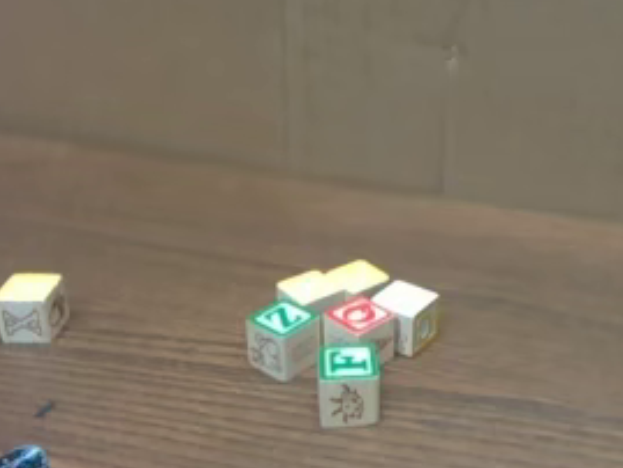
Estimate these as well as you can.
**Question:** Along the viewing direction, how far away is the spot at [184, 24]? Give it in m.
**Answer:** approx. 0.68 meters

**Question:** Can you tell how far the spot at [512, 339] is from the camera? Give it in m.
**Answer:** approx. 0.45 meters

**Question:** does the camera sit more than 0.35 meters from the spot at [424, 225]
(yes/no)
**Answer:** yes

